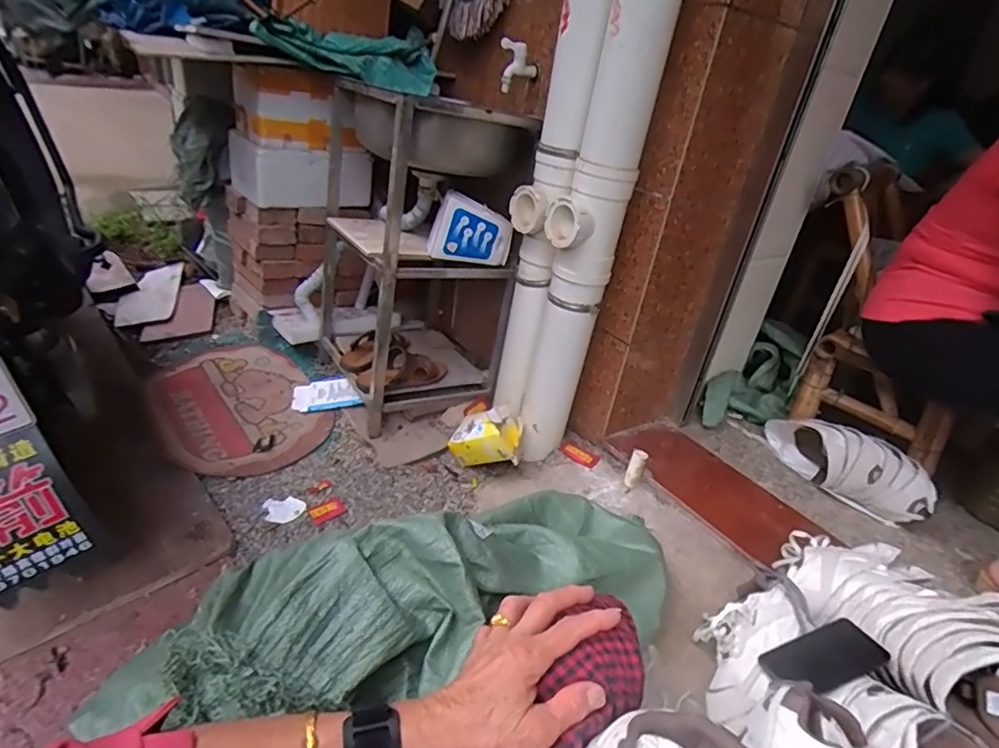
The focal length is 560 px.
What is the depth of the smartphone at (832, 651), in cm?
77.3
